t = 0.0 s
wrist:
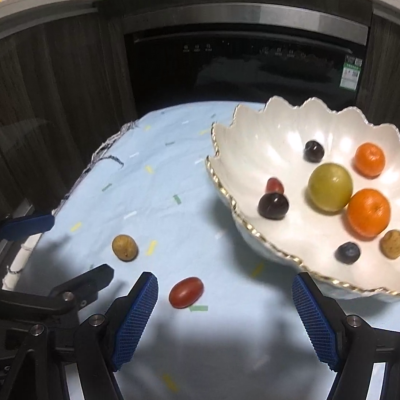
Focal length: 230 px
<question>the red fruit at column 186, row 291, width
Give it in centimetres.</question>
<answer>2.0 centimeters</answer>
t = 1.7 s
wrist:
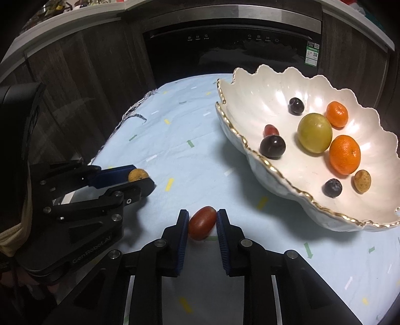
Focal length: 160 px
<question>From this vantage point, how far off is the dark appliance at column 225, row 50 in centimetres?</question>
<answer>36.4 centimeters</answer>
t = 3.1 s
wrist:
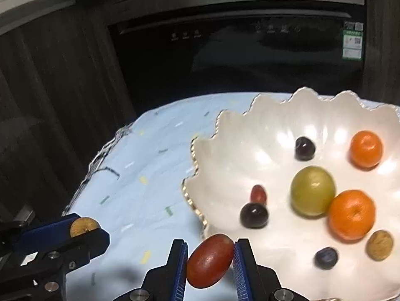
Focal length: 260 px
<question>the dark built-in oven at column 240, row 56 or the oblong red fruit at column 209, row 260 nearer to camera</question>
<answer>the oblong red fruit</answer>
